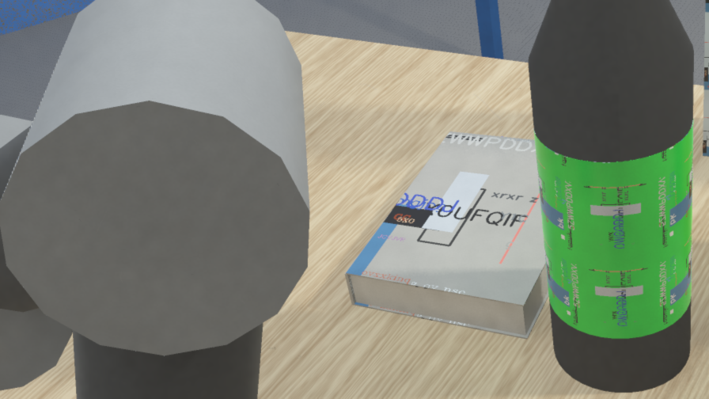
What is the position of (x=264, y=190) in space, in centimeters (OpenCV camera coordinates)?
(-2.3, -0.2, 25.3)

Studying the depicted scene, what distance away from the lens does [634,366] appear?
53.6 cm

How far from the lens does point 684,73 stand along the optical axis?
17.85 inches

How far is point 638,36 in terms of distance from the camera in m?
0.44

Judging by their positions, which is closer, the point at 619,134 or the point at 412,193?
the point at 619,134

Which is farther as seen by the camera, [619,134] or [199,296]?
[619,134]

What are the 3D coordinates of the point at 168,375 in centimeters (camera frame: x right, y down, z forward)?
(-5.6, 5.3, 30.1)

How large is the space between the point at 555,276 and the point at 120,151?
0.34 metres

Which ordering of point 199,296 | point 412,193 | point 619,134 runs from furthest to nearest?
1. point 412,193
2. point 619,134
3. point 199,296

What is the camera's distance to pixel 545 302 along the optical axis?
61.9cm

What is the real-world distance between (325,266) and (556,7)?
29.1cm

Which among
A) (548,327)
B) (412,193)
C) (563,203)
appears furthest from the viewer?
(412,193)

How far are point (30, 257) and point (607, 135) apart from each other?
0.933 ft

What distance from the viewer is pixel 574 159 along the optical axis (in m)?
0.47

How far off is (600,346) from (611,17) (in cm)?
18.4

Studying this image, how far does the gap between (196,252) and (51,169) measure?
0.139 ft

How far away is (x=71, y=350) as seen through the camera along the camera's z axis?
0.66m

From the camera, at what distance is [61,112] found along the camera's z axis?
0.806 feet

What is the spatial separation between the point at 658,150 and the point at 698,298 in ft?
0.56

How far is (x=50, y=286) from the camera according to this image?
0.27 meters

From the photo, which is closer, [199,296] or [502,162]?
[199,296]

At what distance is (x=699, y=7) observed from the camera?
2251 millimetres

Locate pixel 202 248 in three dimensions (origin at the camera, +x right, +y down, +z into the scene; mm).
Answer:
(-39, 13, 261)
